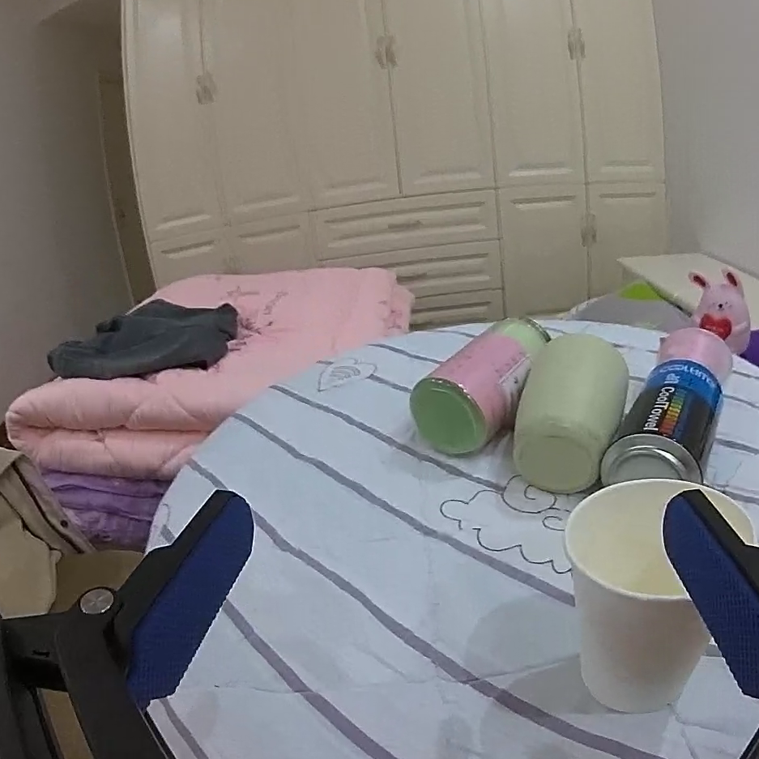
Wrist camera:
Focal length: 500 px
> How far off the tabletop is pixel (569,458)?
It's 2.9 cm up.
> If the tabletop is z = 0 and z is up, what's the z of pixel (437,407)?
It's 3.7 cm up.
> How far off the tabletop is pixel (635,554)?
It's 5.7 cm up.
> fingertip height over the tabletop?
The tips are 12.9 cm up.
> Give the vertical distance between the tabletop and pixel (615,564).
Its height is 5.5 cm.
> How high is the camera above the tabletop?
The camera is at 21.1 cm.
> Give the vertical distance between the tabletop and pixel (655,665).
Its height is 4.5 cm.
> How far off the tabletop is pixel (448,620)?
It's 0.0 cm up.
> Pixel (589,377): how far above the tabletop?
It's 5.9 cm up.
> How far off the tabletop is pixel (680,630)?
It's 6.9 cm up.
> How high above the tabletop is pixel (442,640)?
It's 0.0 cm up.
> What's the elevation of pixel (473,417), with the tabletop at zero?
It's 3.4 cm up.
